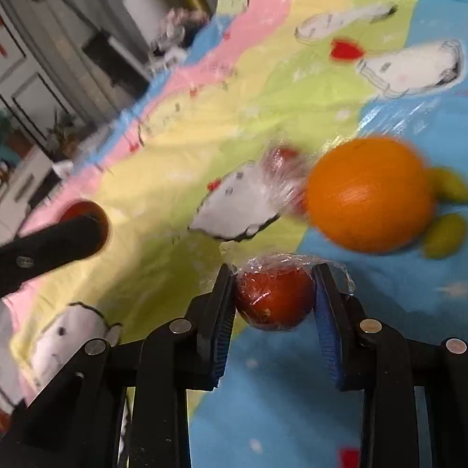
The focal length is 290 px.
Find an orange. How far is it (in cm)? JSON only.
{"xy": [369, 196], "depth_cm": 11.7}
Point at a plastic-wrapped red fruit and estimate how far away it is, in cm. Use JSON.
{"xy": [275, 298], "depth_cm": 10.3}
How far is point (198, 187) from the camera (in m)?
0.242
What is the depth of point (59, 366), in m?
0.160
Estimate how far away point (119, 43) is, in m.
1.098
